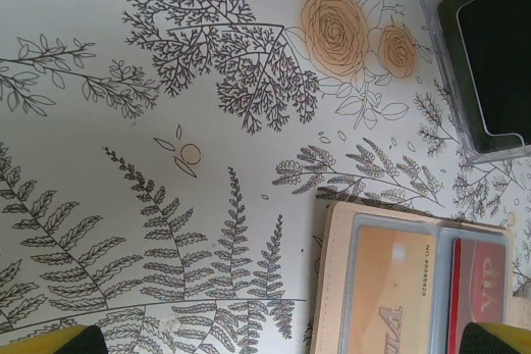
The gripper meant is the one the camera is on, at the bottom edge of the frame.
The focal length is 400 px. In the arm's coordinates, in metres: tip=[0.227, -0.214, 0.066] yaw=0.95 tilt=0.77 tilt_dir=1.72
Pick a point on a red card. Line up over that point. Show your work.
Red card: at (478, 260)
Spot straight below the gripper: (193, 305)
Offset right in the picture ≈ 0.159 m
Offset up in the picture ≈ 0.004 m
Picture right, in the arm's axes = (cos(yaw), sin(yaw)) = (cos(0.95), sin(0.95)) = (0.582, 0.813)
Picture up, in the arm's axes = (-sin(yaw), cos(yaw)) = (-0.813, 0.582)
Move = offset right · picture right + offset up · picture up = 0.159 · (0.582, 0.813) + 0.004 · (-0.813, 0.582) = (0.089, 0.132) m
Goal = tip + move = (0.227, -0.214) + (0.089, 0.132) = (0.316, -0.082) m
Distance to move = √(0.089² + 0.132²) = 0.159 m
Already lined up (within 0.02 m)? 0.159 ≥ 0.02, so no
